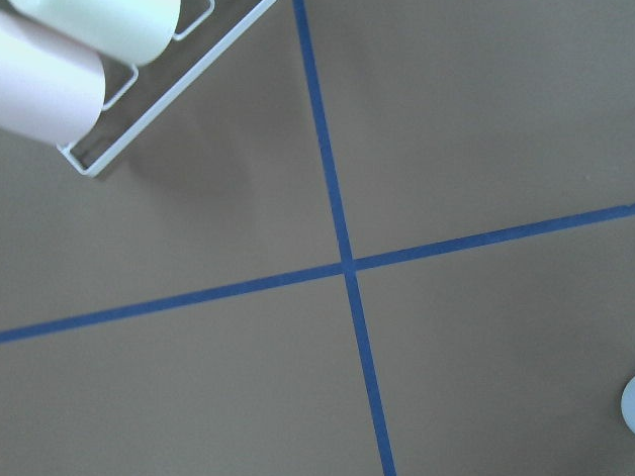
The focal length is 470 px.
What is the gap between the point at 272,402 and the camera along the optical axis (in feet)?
1.291

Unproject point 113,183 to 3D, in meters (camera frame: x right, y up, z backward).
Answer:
(-0.178, 0.048, -0.410)

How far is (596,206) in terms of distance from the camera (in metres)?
0.386

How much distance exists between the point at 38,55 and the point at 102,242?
170 millimetres

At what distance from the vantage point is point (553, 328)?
0.383 m

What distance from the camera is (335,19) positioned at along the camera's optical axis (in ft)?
1.334

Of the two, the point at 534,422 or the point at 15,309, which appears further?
the point at 15,309

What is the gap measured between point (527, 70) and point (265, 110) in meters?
0.224

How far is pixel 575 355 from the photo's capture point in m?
0.381

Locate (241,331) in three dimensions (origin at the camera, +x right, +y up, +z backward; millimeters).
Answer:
(-65, -80, -398)

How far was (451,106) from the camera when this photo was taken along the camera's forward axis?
1.305 ft

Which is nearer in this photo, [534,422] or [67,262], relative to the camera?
[534,422]

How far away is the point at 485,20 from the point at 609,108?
0.126 meters

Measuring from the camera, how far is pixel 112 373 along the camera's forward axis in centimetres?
40.3

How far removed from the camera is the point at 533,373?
38.2cm

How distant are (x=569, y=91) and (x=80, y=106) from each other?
0.379m

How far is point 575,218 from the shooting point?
38.7 cm

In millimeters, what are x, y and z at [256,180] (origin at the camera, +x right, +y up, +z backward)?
(-52, 49, -404)

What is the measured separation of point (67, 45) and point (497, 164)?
33.0cm

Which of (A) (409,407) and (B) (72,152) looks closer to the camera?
(A) (409,407)

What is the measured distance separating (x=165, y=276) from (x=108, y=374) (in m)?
0.097
